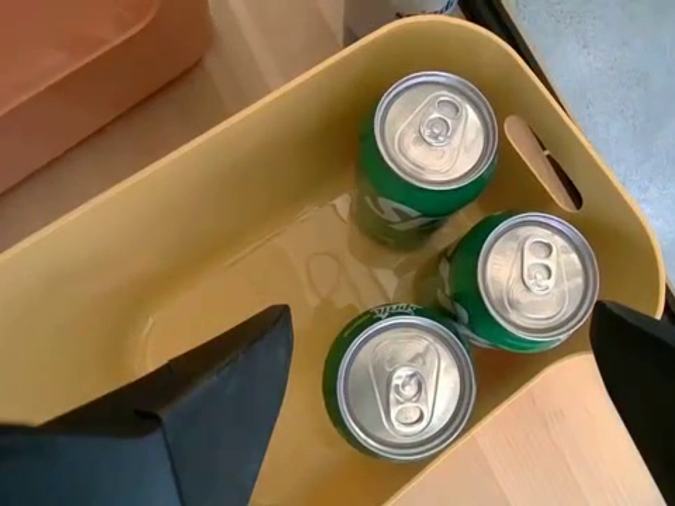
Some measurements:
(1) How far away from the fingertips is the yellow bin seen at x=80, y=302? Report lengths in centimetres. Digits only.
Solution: 20.4
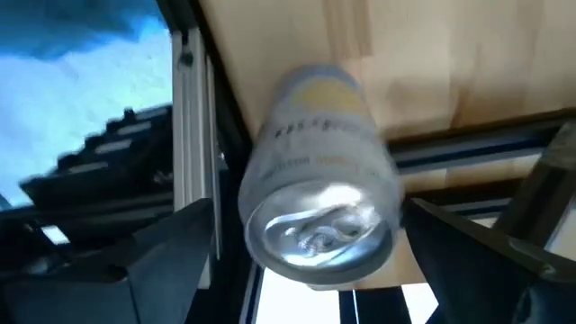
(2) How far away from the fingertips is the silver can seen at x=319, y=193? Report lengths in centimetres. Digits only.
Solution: 0.8
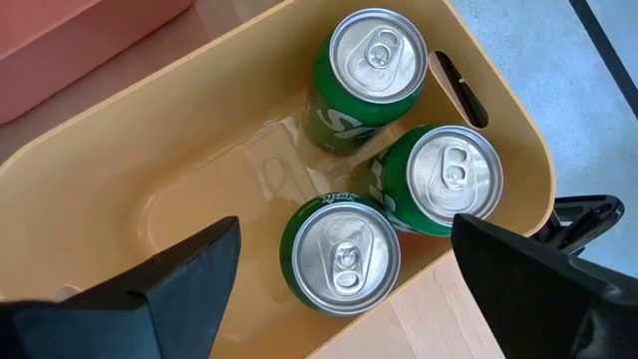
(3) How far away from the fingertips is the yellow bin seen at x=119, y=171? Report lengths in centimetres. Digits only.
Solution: 18.3
